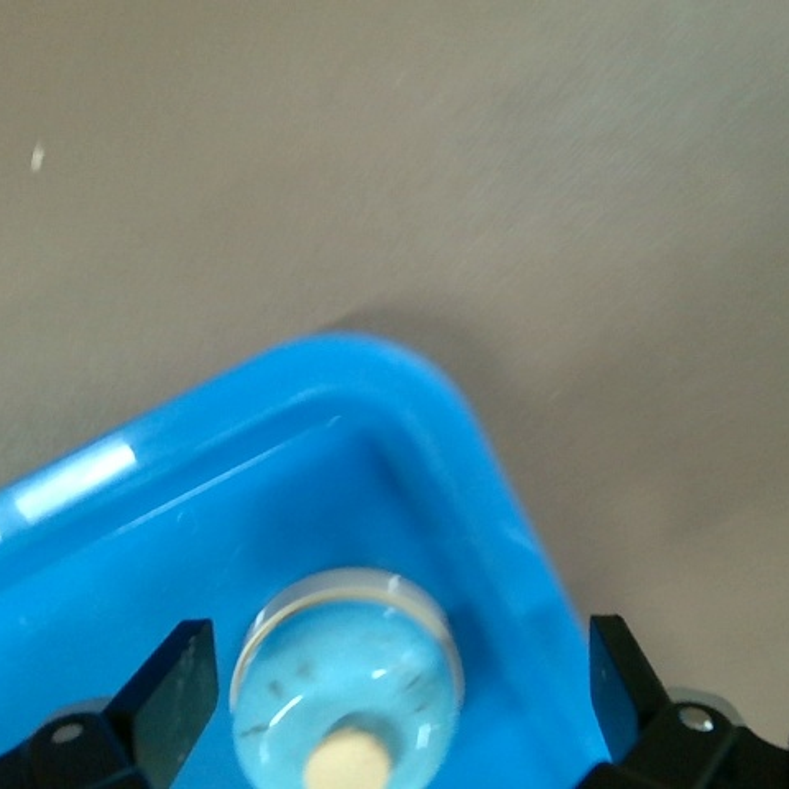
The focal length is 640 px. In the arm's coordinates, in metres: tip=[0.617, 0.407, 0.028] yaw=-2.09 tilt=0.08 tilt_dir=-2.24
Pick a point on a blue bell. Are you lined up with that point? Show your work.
Blue bell: at (346, 681)
Where the gripper would land: (402, 626)
Offset right in the picture ≈ -0.014 m
Offset up in the picture ≈ -0.008 m
Picture right, in the arm's axes = (cos(yaw), sin(yaw)) = (cos(-2.09), sin(-2.09)) = (-0.496, -0.868)
Picture up, in the arm's axes = (-sin(yaw), cos(yaw)) = (0.868, -0.496)
Move = offset right × picture right + offset up × picture up = -0.014 × (-0.496, -0.868) + (-0.008) × (0.868, -0.496) = (0.000, 0.016) m
New position = tip + move = (0.617, 0.407) + (0.000, 0.016) = (0.617, 0.423) m
Distance to move = √(0.000² + 0.016²) = 0.016 m
Lined up (within 0.02 m)? 0.016 < 0.02, so yes
